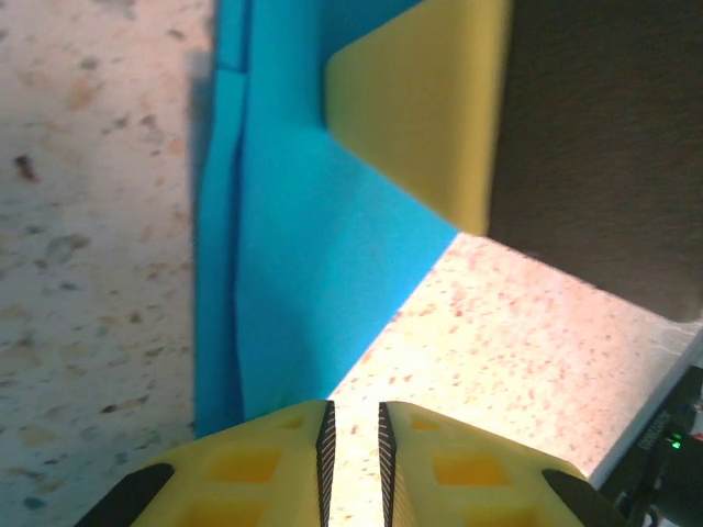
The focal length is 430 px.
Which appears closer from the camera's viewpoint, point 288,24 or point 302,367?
point 288,24

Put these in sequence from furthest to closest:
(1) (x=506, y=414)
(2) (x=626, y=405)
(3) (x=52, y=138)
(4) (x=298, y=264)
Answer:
(2) (x=626, y=405) > (1) (x=506, y=414) > (4) (x=298, y=264) > (3) (x=52, y=138)

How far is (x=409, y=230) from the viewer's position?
0.352 feet

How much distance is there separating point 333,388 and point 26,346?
6.3cm

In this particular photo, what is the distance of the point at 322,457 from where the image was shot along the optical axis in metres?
0.077

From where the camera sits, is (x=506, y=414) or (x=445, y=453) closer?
(x=445, y=453)

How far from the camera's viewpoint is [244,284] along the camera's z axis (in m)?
0.082

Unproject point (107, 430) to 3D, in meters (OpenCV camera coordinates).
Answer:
(-0.042, 0.029, 0.073)

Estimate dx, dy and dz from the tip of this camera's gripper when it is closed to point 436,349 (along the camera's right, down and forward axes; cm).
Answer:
(2.4, -0.8, 3.4)

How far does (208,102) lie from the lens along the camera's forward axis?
0.232 feet

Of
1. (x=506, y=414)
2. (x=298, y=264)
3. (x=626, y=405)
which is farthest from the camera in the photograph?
(x=626, y=405)

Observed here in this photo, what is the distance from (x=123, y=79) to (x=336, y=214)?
0.046m

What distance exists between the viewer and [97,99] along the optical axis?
0.061 meters

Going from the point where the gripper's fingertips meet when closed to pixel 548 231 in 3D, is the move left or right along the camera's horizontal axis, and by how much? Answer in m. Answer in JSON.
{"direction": "right", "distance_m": 0.026}

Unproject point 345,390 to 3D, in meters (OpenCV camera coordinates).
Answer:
(-0.001, 0.032, 0.107)

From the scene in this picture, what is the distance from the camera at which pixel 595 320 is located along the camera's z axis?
20.2 centimetres

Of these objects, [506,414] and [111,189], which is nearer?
[111,189]

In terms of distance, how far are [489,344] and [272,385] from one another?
0.272ft

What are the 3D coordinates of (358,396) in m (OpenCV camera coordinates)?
(0.002, 0.035, 0.110)

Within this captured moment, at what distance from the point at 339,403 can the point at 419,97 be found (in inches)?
2.96

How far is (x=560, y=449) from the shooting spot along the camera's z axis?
21.3 centimetres

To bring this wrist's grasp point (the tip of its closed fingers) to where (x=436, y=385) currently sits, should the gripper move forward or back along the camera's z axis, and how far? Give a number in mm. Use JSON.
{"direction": "forward", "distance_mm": 38}

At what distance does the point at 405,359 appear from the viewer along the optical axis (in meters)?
0.119

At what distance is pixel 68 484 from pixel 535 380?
16.2cm

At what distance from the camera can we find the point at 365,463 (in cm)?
11.8

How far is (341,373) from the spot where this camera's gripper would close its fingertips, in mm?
14

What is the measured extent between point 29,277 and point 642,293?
85mm
